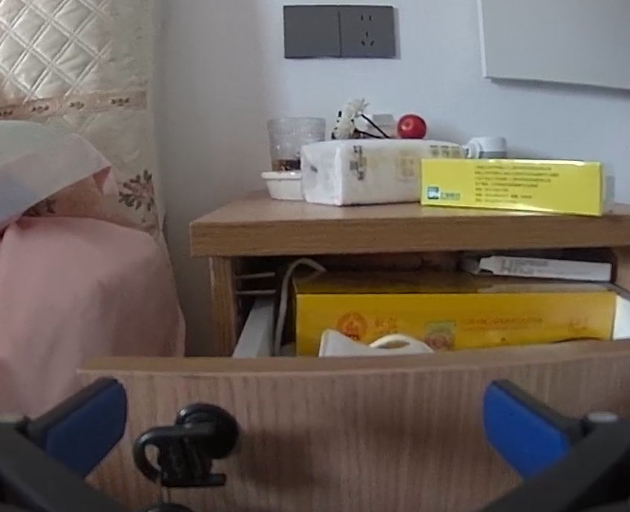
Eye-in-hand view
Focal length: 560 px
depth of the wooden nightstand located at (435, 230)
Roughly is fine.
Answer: 38 centimetres.
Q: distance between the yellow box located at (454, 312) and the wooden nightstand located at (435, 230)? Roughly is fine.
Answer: 7 centimetres.
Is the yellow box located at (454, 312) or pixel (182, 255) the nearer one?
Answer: The yellow box located at (454, 312).
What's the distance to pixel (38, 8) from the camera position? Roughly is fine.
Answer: 63 centimetres.
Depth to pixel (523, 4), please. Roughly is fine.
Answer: 77 centimetres.
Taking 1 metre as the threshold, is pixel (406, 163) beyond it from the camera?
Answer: No.
